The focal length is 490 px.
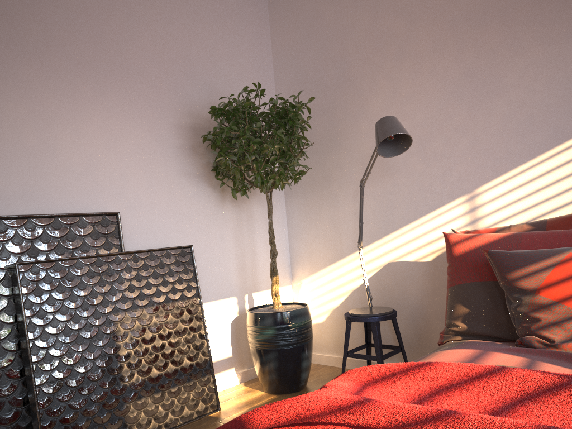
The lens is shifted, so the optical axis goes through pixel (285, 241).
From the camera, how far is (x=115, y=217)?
2.80 m

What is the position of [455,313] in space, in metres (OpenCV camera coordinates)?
(0.78, 0.33, 2.27)

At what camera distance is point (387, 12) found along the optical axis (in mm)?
3232

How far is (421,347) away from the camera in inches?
128

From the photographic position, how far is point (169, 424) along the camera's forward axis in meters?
2.75

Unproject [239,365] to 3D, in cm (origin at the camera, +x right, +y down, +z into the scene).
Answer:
(-33, 88, 353)

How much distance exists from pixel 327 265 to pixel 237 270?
0.68 m

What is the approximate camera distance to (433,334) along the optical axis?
3.18m

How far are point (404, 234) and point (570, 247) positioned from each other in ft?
4.08

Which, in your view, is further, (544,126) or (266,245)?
(266,245)

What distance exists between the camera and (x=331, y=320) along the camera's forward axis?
3738 mm

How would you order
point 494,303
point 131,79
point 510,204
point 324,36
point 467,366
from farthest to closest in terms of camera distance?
point 324,36, point 131,79, point 510,204, point 494,303, point 467,366

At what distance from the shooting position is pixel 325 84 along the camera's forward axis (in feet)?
11.9

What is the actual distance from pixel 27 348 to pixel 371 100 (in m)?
2.54

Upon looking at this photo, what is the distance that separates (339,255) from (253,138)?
1.17 meters

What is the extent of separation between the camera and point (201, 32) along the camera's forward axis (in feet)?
11.2

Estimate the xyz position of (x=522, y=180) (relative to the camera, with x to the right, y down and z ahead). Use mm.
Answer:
(1313, -343, 2752)

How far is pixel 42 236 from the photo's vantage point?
2496 millimetres

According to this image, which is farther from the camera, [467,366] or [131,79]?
[131,79]

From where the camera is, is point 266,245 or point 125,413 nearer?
point 125,413

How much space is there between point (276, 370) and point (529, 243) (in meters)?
1.67

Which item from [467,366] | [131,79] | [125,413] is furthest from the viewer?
[131,79]

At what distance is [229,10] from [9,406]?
2935mm
